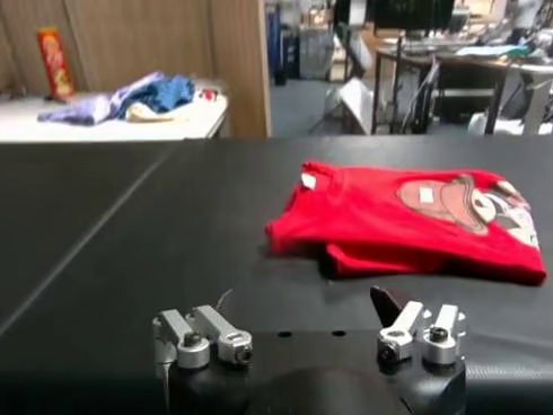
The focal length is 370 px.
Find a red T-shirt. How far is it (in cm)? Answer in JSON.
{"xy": [397, 221], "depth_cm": 39.6}
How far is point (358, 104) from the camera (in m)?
3.358
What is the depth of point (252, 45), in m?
1.100
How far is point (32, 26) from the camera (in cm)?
129.9
